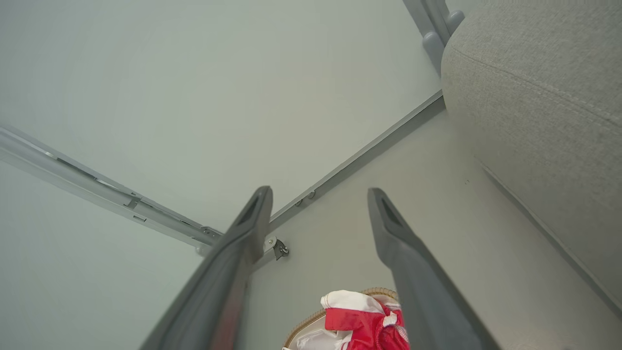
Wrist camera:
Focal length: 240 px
> I'm checking: the clothing located at [364, 321] further than 90 cm from the camera?
A. No
B. Yes
A. No
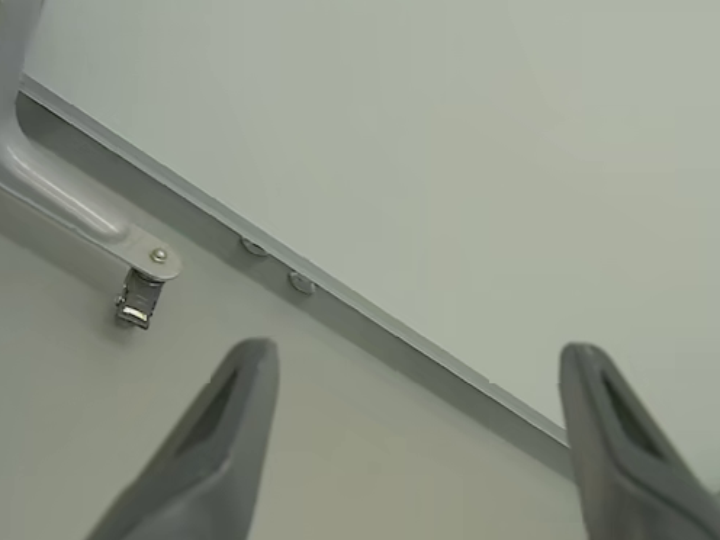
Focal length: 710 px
> I'm checking: the spot at pixel [86, 501] further than 30 cm from the camera?
A. No
B. Yes
B. Yes
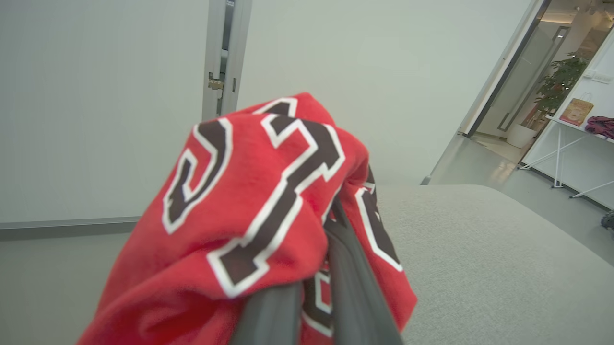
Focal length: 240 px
> I'm checking: the spot at pixel [90, 293] further than 90 cm from the camera?
A. No
B. Yes
A. No
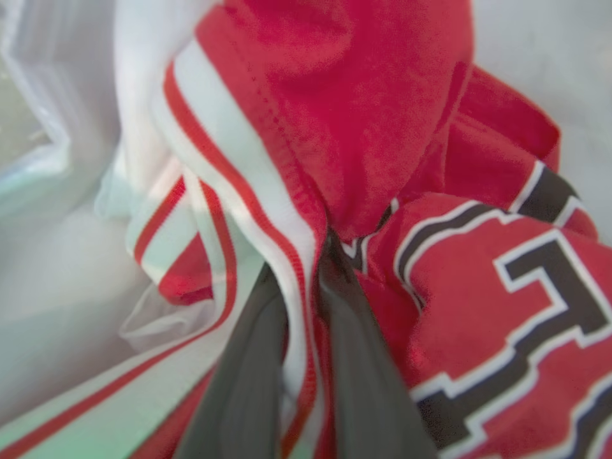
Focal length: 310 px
> I'm checking: the spot at pixel [602, 143] further than 5 cm from the camera?
A. No
B. Yes
B. Yes
